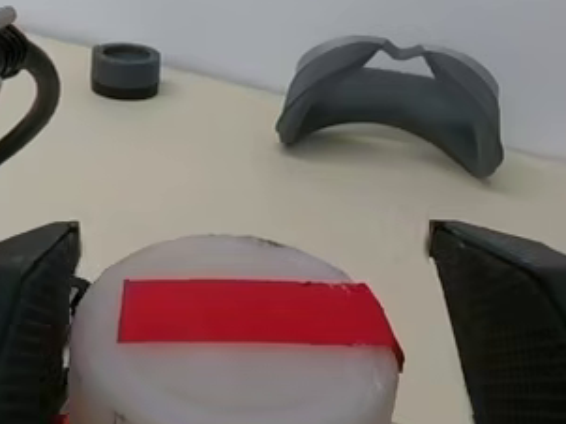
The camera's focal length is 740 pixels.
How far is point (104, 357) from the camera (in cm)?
8.8
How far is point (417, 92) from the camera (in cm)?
57.0
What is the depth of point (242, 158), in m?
0.563
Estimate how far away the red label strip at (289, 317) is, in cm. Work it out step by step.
Real size ≈ 3.4 cm
Edges: (123, 302), (388, 326)
Apparent size = √((388 - 123)² + (326 - 302)²) = 266 px
Depth = focal length × real size / apparent size = 740 × 3.4 / 266 = 9.5 cm
